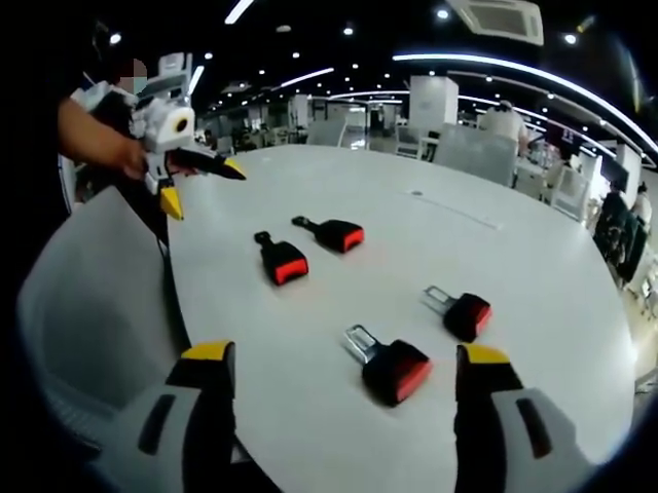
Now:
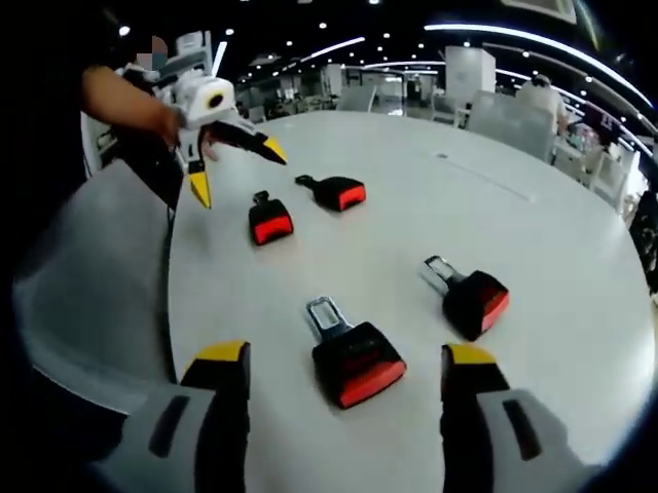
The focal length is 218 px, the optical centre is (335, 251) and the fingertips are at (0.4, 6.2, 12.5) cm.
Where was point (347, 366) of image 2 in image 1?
[395, 371]
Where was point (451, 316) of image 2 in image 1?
[451, 329]
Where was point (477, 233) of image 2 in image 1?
[458, 263]
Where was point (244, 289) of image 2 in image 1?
[276, 324]
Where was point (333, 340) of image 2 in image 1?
[379, 355]
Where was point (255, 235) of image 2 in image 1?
[274, 277]
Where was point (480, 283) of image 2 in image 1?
[469, 302]
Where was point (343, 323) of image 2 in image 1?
[378, 342]
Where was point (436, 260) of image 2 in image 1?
[433, 289]
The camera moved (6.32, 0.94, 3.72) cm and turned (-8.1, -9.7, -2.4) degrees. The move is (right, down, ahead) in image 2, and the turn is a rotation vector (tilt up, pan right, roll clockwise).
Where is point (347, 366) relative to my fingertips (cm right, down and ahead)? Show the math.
Match in image 1: (395, 371)
Lens distortion: too large to triangulate
Estimated depth: about 11.4 cm
Right of the camera: about 0.7 cm
Down from the camera: about 6.7 cm
From the fingertips = (right, down, depth) - fingertips = (0.7, 6.7, 11.4) - (0.4, 6.2, 12.5) = (0.3, 0.5, -1.1) cm
Between the fingers? yes
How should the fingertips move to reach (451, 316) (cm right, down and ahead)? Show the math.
Match in image 1: (451, 329)
Lens distortion: too large to triangulate
Estimated depth: about 15.4 cm
Right of the camera: about 9.5 cm
Down from the camera: about 5.4 cm
From the fingertips = (right, down, depth) - fingertips = (9.5, 5.4, 15.4) - (0.4, 6.2, 12.5) = (9.1, -0.8, 2.9) cm
Between the fingers? no
